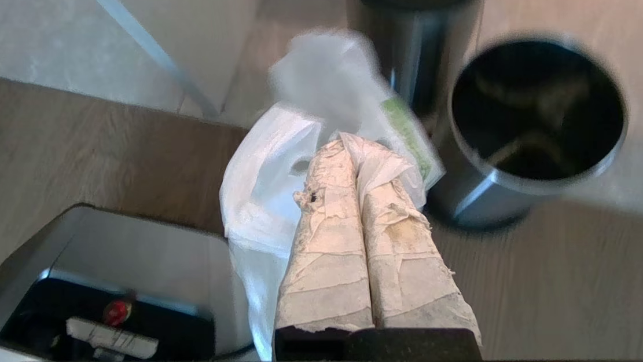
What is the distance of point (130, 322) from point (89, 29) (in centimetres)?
82.3

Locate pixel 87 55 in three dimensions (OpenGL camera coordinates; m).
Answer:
(-0.594, 0.317, -0.934)

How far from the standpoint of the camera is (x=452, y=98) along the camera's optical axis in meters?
0.506

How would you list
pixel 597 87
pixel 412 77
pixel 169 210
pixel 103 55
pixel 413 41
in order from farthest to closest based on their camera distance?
1. pixel 103 55
2. pixel 169 210
3. pixel 412 77
4. pixel 413 41
5. pixel 597 87

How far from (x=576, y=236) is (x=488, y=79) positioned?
0.367 metres

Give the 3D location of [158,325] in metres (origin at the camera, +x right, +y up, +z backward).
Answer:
(-0.212, -0.187, -0.487)

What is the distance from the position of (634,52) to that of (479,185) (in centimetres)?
58.5

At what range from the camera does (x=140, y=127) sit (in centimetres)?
85.5

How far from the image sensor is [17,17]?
100.3 centimetres

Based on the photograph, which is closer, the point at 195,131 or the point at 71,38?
the point at 195,131

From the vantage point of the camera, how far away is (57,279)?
1.694 ft

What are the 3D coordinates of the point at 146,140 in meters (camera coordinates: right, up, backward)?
(-0.398, 0.092, -0.845)

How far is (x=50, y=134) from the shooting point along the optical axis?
88.2 cm

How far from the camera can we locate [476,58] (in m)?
0.481

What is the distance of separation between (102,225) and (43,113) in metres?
0.577

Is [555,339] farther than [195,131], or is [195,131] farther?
[195,131]

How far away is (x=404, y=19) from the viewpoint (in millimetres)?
501

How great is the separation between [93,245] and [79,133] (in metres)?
0.480

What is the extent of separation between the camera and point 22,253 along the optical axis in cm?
53.0

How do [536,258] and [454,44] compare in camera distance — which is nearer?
[454,44]

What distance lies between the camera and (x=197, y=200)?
789mm

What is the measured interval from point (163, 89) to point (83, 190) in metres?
0.289

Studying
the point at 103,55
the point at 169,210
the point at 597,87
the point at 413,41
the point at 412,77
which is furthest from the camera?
the point at 103,55
